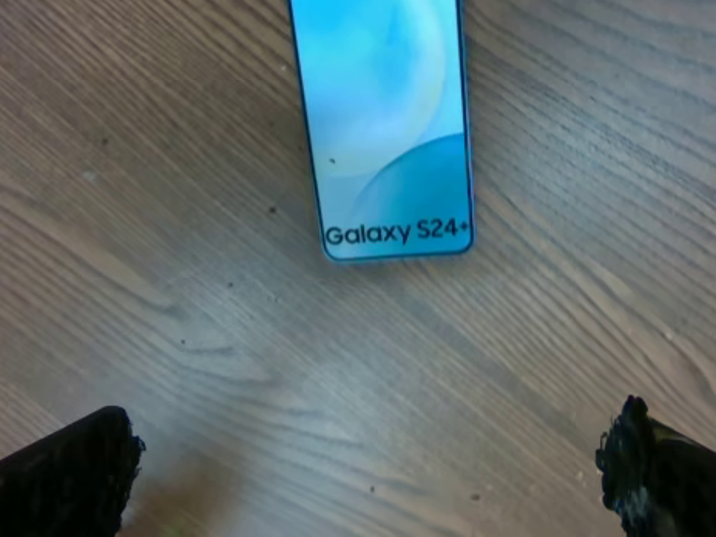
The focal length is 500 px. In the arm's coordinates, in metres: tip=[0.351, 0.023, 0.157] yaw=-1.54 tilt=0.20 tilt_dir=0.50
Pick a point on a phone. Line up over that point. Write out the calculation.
Phone: at (375, 28)
Where the gripper would land: (407, 241)
Offset right in the image ≈ -0.015 m
Offset up in the image ≈ 0.096 m
Image right, in the arm's axes = (cos(yaw), sin(yaw)) = (cos(-1.54), sin(-1.54)) = (0.031, -1.000)
Image up, in the arm's axes = (-sin(yaw), cos(yaw)) = (1.000, 0.031)
Move = offset right × image right + offset up × image up = -0.015 × (0.031, -1.000) + 0.096 × (1.000, 0.031) = (0.096, 0.018) m
New position = tip + move = (0.351, 0.023) + (0.096, 0.018) = (0.447, 0.041) m
Length of the move = √(0.096² + 0.018²) = 0.098 m
Already lined up (within 0.02 m)? 0.098 ≥ 0.02, so no
